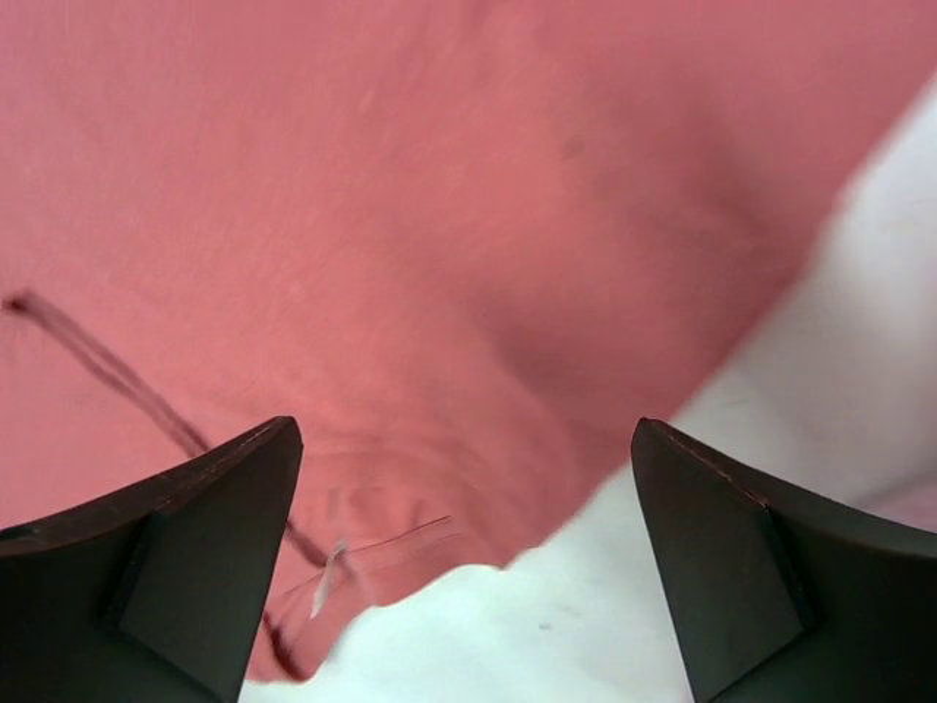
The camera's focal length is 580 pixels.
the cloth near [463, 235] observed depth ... 0.20 m
